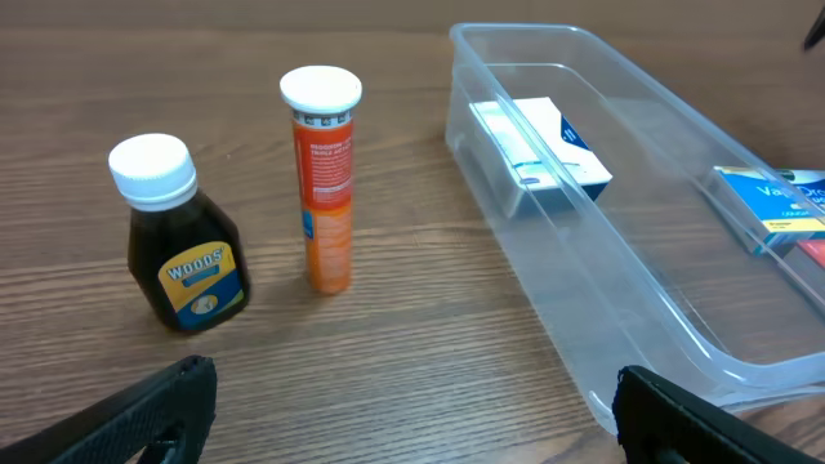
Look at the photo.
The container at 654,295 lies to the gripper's right.
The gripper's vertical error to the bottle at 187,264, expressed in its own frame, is 2.9 cm down.
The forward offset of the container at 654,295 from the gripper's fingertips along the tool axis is 7.2 cm.
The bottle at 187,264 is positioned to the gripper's left.
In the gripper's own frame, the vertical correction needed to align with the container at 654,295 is 2.6 cm down.
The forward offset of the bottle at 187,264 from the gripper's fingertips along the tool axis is 10.1 cm.
